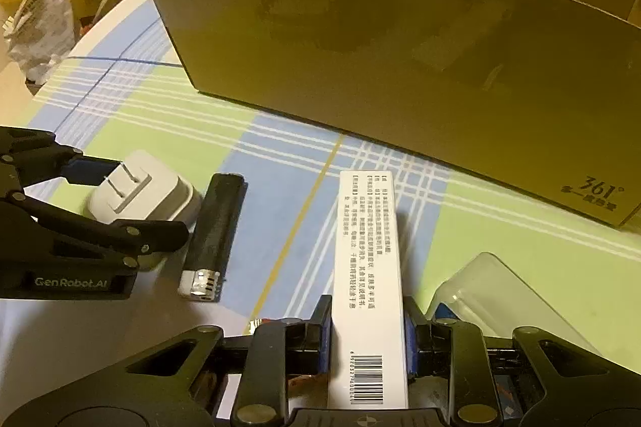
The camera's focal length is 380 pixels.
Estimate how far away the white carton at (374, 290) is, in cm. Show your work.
True size ≈ 2.4 cm
Edges: (333, 290), (402, 290)
Apparent size = 402 - 333 = 69 px
Distance from the camera = focal length × true size / apparent size = 380 × 2.4 / 69 = 13.2 cm
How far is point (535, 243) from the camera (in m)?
0.206
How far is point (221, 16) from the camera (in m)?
0.195
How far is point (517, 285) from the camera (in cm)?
13.8
